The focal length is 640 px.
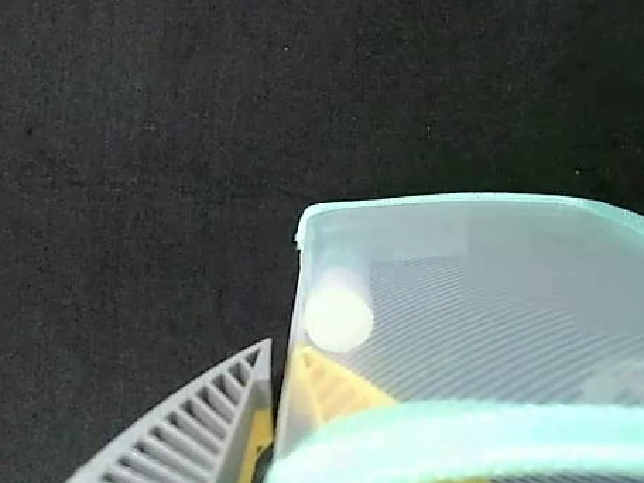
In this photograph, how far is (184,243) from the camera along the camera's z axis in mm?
250

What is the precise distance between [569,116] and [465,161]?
0.140 ft

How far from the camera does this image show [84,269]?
0.820 feet

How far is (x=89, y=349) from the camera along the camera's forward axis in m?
0.252

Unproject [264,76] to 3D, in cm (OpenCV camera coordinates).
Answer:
(-2.2, -6.3, 24.8)

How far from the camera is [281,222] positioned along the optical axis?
25.0 centimetres

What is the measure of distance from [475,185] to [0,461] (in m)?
0.217

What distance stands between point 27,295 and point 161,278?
5.3 centimetres

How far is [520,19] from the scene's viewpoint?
0.248 metres

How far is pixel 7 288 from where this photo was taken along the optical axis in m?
0.250

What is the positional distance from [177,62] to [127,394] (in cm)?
13.1

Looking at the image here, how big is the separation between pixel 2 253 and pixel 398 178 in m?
0.157

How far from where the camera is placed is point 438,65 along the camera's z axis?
0.248 metres

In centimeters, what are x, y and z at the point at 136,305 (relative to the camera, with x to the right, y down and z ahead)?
(-7.3, 2.5, 25.1)

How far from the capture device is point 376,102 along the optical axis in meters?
0.248

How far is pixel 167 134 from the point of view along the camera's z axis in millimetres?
248

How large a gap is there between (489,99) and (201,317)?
0.140 metres

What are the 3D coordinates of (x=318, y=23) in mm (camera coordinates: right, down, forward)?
(-1, -83, 248)
